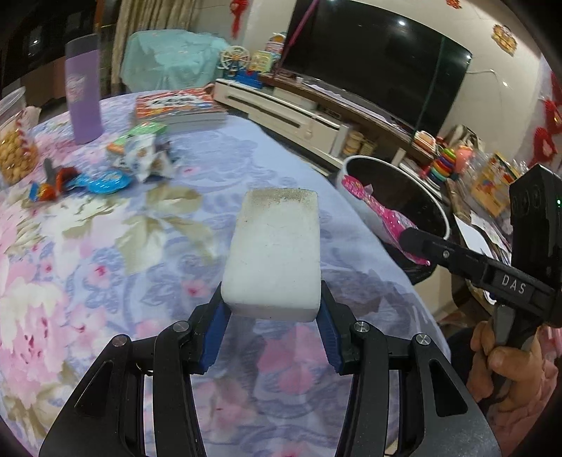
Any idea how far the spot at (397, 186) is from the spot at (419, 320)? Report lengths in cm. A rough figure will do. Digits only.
27
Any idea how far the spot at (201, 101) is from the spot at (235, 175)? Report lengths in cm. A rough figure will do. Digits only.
24
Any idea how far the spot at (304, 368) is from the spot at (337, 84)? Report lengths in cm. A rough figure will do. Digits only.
150
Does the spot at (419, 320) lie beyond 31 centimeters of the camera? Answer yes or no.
no
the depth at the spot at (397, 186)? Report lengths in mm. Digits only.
357
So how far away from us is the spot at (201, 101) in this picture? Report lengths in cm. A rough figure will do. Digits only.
36
